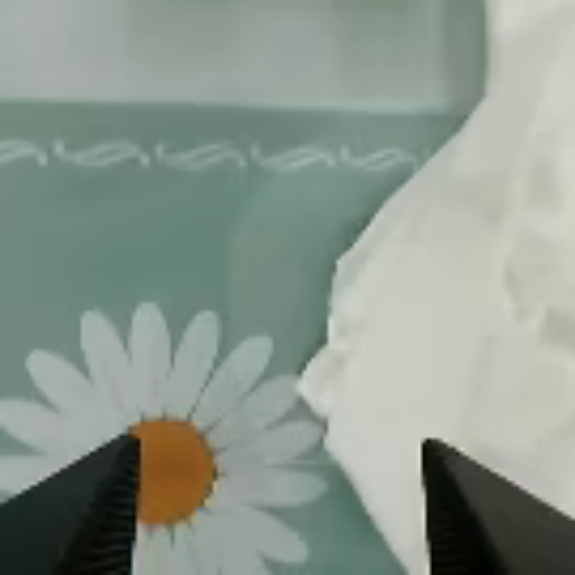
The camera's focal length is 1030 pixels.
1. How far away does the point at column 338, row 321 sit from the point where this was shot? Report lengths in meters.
0.371
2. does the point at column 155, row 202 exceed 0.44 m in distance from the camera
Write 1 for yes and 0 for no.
0
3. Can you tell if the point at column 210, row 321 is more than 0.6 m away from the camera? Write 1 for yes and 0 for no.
0
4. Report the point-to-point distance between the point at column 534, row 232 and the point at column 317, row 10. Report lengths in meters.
0.119
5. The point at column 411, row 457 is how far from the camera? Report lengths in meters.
0.376
